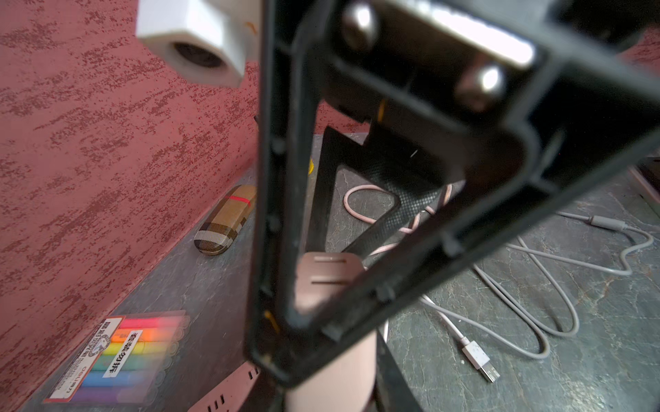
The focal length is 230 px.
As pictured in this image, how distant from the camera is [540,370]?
0.210m

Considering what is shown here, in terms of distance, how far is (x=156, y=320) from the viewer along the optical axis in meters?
0.316

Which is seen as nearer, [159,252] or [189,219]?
[159,252]

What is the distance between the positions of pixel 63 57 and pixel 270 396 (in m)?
0.484

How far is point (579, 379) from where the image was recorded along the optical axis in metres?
0.200

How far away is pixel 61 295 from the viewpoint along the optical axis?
330mm

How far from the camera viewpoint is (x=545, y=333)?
9.00 inches

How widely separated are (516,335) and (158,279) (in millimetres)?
500

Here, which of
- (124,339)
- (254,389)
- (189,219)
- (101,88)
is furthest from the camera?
(189,219)

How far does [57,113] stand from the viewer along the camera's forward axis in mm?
311

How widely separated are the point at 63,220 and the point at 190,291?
19.4 cm

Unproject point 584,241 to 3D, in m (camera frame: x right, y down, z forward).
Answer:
(0.319, 0.043, 0.287)

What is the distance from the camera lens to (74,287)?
0.342 m

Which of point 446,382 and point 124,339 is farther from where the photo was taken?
point 124,339

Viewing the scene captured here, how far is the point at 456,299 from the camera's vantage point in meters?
0.269

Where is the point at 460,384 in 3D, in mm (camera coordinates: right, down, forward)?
(123, 157, 215)

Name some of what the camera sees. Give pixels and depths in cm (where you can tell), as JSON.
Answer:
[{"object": "loose USB plug", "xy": [478, 356], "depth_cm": 22.0}, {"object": "plaid glasses case", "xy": [225, 221]}, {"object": "pink USB charger block", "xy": [332, 371]}]

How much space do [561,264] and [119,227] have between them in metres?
0.633
